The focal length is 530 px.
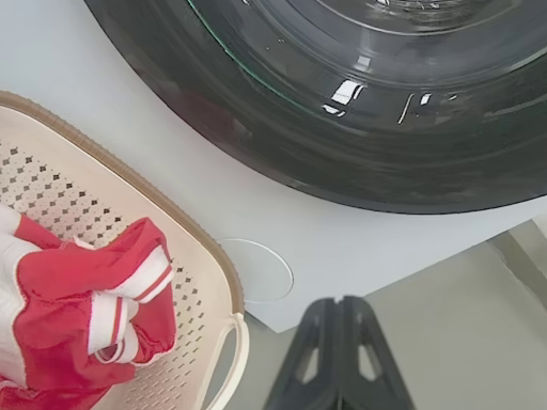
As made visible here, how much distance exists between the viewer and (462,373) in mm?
1009

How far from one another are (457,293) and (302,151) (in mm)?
894

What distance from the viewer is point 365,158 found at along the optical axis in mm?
399

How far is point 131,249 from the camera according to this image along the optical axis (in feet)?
1.100

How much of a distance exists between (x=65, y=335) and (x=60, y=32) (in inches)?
9.60

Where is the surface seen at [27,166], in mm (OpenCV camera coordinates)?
(-204, -31, 464)

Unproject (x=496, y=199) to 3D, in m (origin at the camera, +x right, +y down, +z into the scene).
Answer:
(0.172, -0.004, 0.391)

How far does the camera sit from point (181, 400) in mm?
422

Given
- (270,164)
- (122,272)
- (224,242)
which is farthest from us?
(224,242)

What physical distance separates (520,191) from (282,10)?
225 millimetres

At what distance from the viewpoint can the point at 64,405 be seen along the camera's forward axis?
40.3 centimetres

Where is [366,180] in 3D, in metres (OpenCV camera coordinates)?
(0.073, -0.018, 0.405)

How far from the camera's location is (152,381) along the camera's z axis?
462mm

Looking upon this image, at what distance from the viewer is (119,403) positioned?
461mm

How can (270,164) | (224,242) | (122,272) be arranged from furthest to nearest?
(224,242), (270,164), (122,272)

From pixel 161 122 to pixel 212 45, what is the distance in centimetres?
11.6

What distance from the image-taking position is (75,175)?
46.8 cm

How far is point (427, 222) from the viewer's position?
0.481 m

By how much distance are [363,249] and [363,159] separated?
0.485ft

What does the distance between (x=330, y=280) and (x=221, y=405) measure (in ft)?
0.683

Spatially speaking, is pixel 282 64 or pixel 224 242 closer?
pixel 282 64

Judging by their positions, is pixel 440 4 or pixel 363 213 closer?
pixel 440 4

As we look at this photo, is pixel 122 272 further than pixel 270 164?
No
